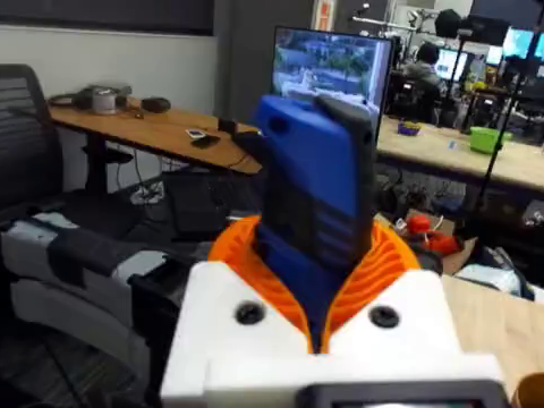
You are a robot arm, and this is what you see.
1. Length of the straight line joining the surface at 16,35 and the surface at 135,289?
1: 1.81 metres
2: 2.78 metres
1
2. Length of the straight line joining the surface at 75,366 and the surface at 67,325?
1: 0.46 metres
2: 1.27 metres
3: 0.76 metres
2
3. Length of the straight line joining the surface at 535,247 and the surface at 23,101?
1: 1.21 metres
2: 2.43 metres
2
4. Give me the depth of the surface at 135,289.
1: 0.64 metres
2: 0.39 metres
2
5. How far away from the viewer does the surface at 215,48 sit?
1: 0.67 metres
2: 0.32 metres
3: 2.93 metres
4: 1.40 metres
3
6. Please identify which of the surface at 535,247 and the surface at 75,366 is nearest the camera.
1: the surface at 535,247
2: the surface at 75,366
2
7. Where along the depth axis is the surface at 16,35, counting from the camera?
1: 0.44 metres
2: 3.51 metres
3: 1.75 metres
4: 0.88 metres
3
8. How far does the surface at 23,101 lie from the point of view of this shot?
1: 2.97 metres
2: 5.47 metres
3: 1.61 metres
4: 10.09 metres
3
